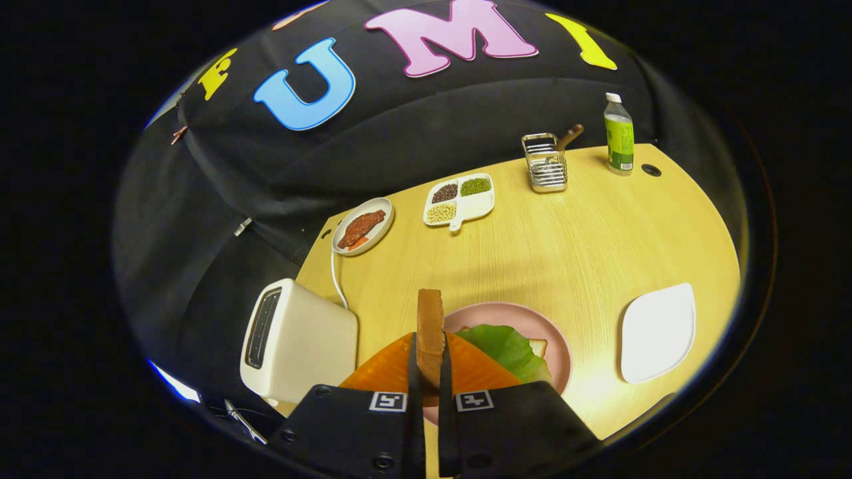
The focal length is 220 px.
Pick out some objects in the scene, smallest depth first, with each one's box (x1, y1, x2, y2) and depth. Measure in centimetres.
- white divided dish: [239, 279, 358, 405]; 20.9 cm
- pink plate: [423, 302, 570, 424]; 22.6 cm
- metal wire basket: [522, 133, 567, 192]; 33.5 cm
- white divided dish: [423, 173, 495, 232]; 42.4 cm
- white divided dish: [331, 198, 394, 256]; 48.4 cm
- red meat slice: [337, 210, 385, 249]; 55.4 cm

